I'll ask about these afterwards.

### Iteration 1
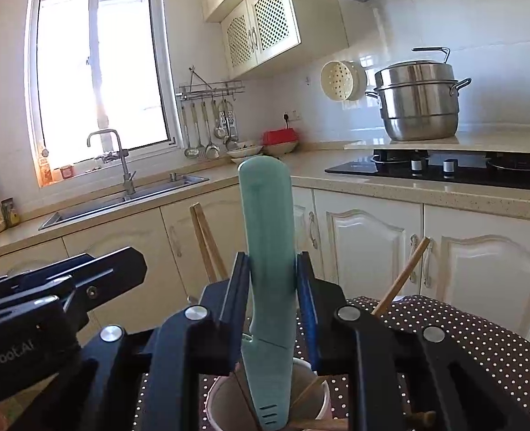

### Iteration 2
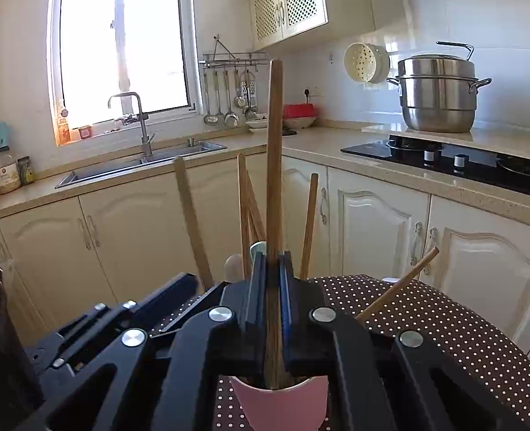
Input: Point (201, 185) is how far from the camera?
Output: 119.0 cm
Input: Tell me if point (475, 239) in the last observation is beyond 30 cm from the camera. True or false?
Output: true
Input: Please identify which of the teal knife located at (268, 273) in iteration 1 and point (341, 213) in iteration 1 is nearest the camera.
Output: the teal knife located at (268, 273) in iteration 1
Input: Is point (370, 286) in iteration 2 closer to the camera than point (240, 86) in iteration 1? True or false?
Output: true
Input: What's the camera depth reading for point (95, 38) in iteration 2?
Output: 125.5 cm
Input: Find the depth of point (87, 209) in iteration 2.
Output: 98.1 cm
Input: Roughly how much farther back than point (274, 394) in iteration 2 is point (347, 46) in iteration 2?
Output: 117.6 cm
